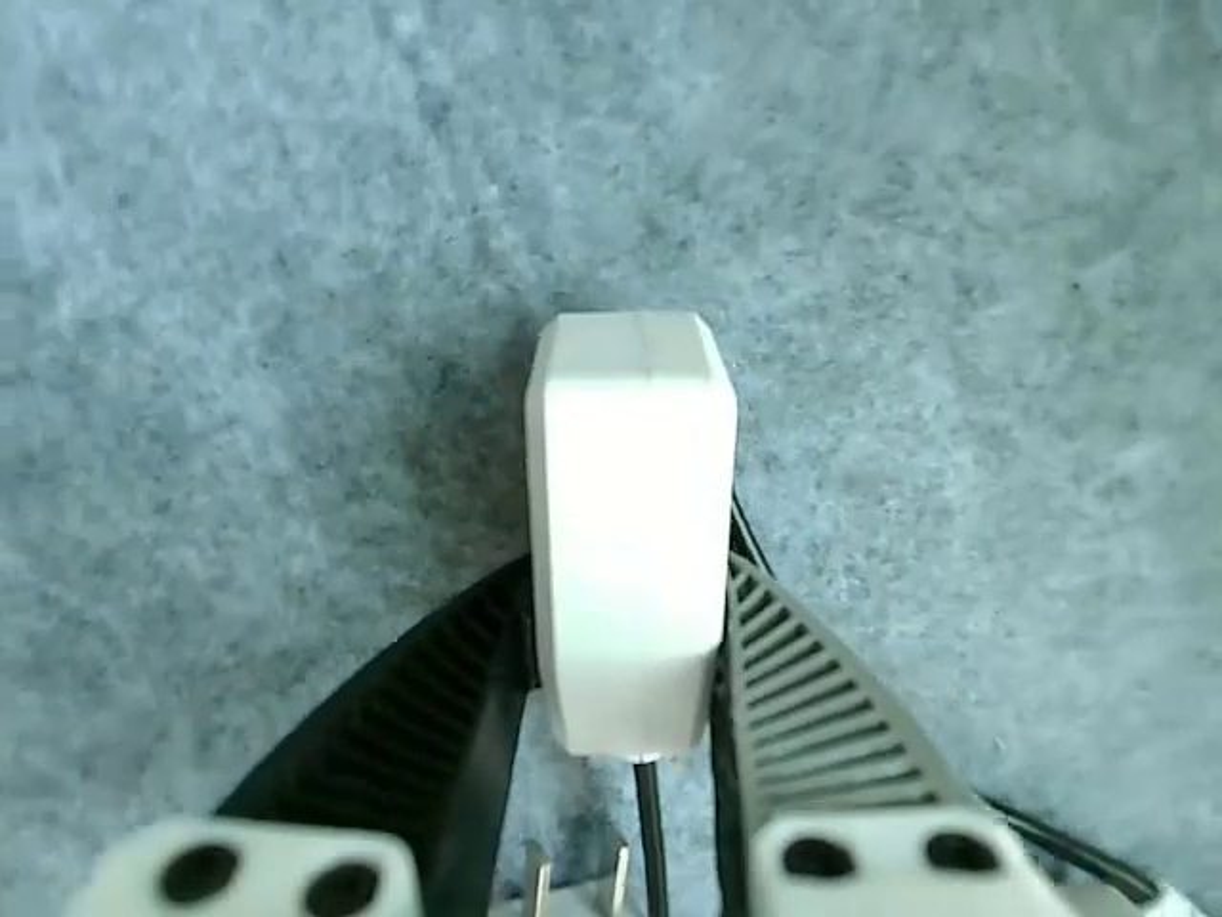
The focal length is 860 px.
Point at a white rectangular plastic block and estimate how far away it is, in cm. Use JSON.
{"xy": [631, 392], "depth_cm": 9.4}
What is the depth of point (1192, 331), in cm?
12.8
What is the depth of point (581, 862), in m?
0.14
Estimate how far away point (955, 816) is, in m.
0.08
